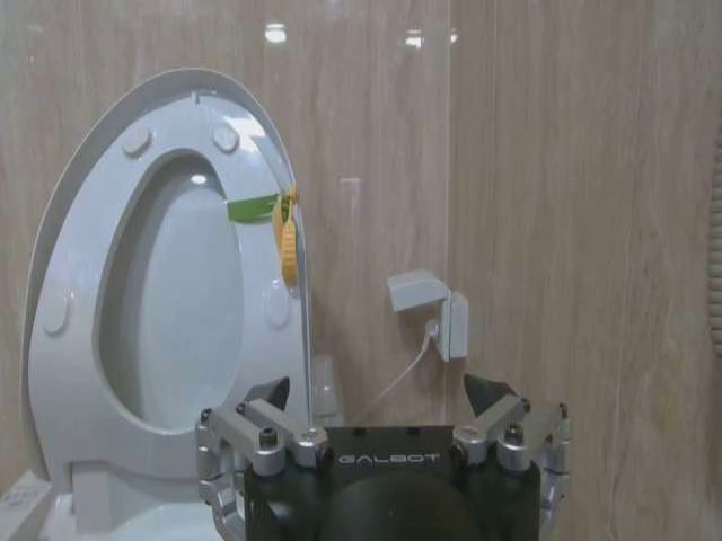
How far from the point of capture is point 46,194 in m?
0.794

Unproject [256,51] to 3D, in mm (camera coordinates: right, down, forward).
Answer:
(-241, -377, 820)

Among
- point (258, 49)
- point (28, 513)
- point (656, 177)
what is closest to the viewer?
point (656, 177)

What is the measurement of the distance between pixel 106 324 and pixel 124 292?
4.1 centimetres

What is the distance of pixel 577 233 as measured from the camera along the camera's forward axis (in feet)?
1.453

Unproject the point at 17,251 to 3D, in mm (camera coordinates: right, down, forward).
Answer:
(-755, -37, 794)

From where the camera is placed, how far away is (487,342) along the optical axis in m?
0.708

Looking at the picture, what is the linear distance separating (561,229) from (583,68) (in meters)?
0.146

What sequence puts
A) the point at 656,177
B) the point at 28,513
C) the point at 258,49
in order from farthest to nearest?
the point at 258,49, the point at 28,513, the point at 656,177

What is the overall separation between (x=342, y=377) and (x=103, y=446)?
1.553 ft

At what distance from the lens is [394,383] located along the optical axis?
85.2 cm

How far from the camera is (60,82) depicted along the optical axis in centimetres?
79.0

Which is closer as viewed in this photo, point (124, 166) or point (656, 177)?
point (656, 177)

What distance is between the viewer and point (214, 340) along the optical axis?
1.824 feet

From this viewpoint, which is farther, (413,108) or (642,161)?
(413,108)

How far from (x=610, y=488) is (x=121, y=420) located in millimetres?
592

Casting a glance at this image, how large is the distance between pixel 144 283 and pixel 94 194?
0.385ft

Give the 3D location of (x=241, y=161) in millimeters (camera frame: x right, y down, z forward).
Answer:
(-179, -125, 536)

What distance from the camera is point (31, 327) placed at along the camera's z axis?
1.566 feet

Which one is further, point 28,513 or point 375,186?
point 375,186

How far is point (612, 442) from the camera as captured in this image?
1.246 ft

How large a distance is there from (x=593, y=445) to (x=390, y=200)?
55.4cm

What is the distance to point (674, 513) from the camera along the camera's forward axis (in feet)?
1.013
